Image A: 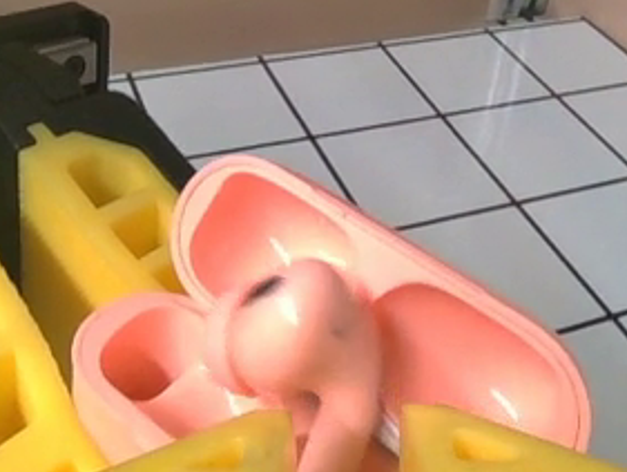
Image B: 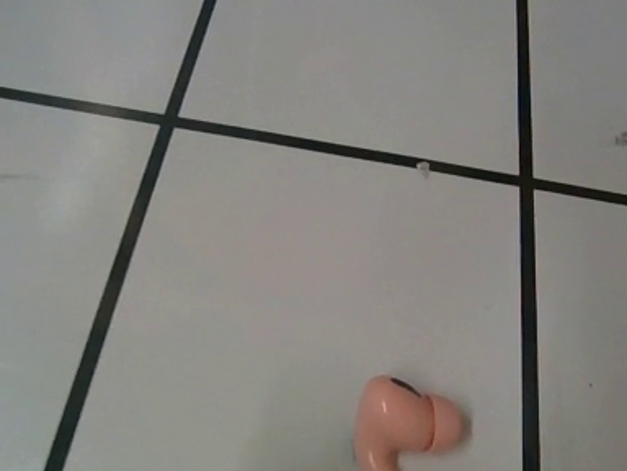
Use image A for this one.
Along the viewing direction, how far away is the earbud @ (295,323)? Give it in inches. Around 3.7 inches.
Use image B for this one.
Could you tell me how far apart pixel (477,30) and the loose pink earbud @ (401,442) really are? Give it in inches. About 5.4 inches, straight-line.
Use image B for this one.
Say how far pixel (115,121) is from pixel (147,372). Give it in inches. Roughly 2.9 inches.
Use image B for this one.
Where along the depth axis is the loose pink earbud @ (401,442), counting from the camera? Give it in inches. I'd estimate 5.3 inches.
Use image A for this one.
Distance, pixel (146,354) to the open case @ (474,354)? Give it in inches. They're about 1.7 inches apart.
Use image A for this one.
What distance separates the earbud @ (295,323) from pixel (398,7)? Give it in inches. I'd say 28.0 inches.
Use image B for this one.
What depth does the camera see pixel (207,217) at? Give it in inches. Looks like 6.5 inches.
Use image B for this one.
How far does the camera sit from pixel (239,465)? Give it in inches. 5.2 inches.
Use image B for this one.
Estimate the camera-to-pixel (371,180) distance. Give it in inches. 6.9 inches.
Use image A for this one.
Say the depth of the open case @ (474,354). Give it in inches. Roughly 4.1 inches.
